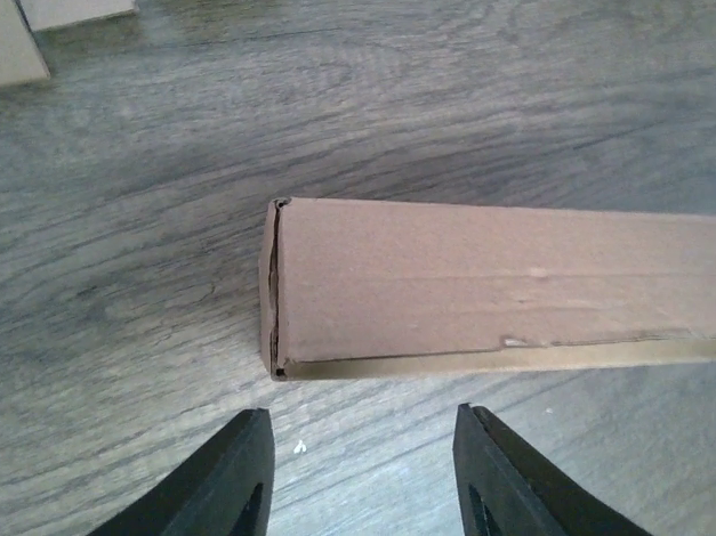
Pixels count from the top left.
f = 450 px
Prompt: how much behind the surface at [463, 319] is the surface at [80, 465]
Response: approximately 71 mm

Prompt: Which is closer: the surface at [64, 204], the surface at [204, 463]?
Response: the surface at [204, 463]

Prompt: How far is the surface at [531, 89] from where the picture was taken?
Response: approximately 266 mm

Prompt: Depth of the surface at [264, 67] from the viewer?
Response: approximately 230 mm

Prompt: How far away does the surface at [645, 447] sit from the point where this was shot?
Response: approximately 250 mm

